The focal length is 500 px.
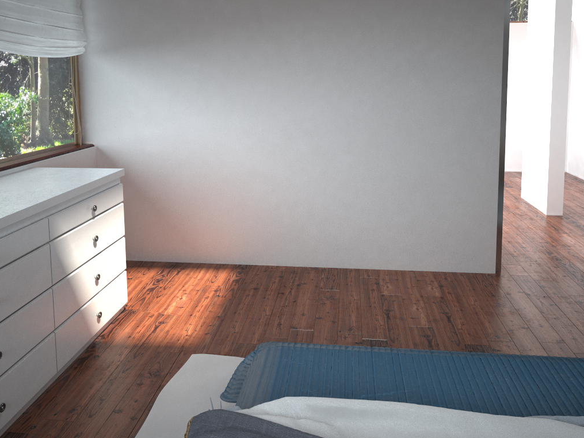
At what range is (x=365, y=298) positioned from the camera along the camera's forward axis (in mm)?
3371

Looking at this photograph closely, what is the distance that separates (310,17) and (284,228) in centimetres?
157

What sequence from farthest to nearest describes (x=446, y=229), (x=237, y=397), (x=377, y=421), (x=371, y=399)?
(x=446, y=229)
(x=237, y=397)
(x=371, y=399)
(x=377, y=421)

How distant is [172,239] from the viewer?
3.97m

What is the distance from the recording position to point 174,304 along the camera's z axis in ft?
10.9

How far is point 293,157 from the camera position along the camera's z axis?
12.1 ft

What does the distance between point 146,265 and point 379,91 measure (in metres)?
2.19

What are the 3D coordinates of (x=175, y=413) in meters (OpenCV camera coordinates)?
(-0.48, 0.80, 2.27)

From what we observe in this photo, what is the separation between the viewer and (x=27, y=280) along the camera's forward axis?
7.22ft

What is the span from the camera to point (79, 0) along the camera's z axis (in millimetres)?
3483

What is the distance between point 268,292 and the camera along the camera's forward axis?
3.47 meters

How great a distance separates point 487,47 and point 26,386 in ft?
10.7

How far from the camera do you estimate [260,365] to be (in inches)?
83.1

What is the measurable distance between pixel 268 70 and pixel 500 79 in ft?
5.34

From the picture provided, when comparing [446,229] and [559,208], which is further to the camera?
[559,208]

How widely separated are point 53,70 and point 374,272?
8.86 ft

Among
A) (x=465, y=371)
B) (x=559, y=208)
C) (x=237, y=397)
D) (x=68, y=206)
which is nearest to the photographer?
(x=465, y=371)

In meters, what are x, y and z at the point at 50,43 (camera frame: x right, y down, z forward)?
(-1.59, -1.14, 3.15)

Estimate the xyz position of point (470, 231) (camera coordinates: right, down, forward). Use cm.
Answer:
(128, 8, 368)

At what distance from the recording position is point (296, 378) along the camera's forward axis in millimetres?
2005

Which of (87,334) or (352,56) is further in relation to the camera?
(352,56)

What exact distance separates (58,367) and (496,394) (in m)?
1.91

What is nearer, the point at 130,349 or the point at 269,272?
the point at 130,349
